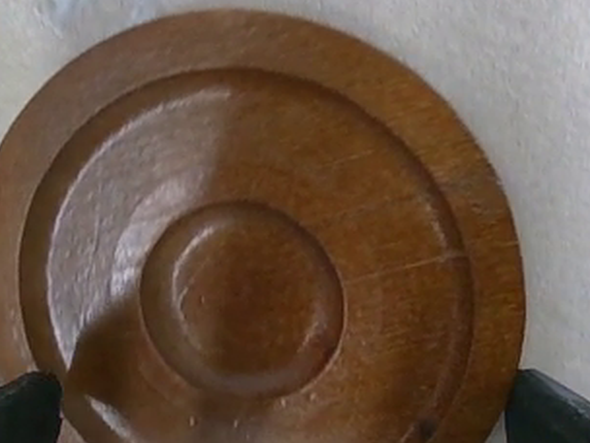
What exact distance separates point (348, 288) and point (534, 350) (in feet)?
0.130

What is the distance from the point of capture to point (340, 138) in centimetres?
13.8

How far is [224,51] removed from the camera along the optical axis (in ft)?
0.455

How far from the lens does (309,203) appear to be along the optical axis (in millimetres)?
141

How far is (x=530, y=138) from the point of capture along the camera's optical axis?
5.51 inches

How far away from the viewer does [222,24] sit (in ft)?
0.455

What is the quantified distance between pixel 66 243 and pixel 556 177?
0.096m

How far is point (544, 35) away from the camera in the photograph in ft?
0.448

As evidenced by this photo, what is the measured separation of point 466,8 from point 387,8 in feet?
0.047

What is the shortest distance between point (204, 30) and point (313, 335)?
0.198 ft

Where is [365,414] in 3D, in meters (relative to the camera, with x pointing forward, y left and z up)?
(0.147, -0.014, -0.038)

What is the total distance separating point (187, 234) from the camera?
5.79 inches

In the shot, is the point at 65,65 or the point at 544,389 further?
the point at 65,65

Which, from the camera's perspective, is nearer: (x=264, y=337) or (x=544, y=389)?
(x=544, y=389)

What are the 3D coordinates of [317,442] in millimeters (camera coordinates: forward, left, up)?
(150, -5, -44)

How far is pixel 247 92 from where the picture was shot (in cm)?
13.9

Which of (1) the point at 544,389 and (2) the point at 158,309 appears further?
(2) the point at 158,309

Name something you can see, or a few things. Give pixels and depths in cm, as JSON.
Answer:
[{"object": "ringed brown coaster", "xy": [249, 278], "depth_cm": 14.7}]
